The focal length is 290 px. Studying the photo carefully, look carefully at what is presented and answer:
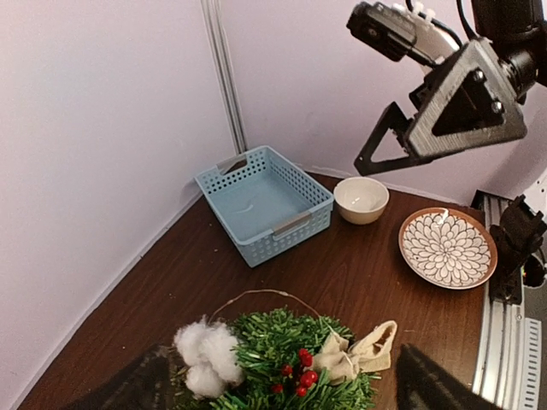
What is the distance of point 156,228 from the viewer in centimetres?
67.9

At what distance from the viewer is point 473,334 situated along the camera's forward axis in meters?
0.376

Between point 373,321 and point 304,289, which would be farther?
point 304,289

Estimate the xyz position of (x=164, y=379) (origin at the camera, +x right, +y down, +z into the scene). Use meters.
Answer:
(-0.042, 0.059, 0.086)

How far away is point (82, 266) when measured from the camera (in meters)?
0.505

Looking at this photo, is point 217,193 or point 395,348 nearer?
point 395,348

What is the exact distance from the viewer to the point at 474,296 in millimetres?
426

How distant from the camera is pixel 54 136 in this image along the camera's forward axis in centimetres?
40.0

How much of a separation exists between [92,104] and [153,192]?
0.261 metres

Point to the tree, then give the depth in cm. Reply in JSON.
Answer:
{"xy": [282, 350], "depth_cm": 18.3}

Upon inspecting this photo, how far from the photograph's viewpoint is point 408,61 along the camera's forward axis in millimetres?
521

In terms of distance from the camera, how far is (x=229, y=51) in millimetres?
705

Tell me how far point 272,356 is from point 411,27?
10.20 inches

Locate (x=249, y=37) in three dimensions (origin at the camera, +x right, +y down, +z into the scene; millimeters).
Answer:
(-84, -464, 654)

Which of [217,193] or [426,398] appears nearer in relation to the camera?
[426,398]

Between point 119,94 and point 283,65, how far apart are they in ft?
1.323

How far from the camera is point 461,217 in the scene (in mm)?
534

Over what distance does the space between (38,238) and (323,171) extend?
73.3 centimetres
